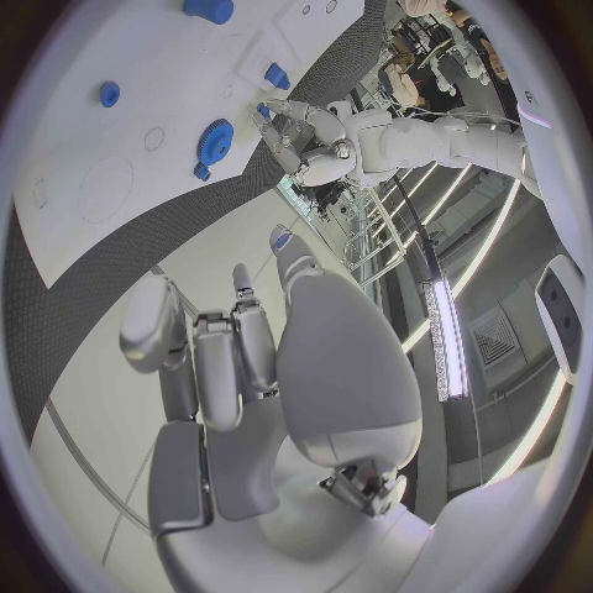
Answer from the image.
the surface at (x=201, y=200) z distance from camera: 288 millimetres
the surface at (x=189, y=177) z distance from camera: 204 millimetres
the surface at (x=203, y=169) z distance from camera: 202 millimetres
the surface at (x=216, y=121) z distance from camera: 164 millimetres
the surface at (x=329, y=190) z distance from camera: 1608 millimetres
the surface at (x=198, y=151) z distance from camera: 177 millimetres
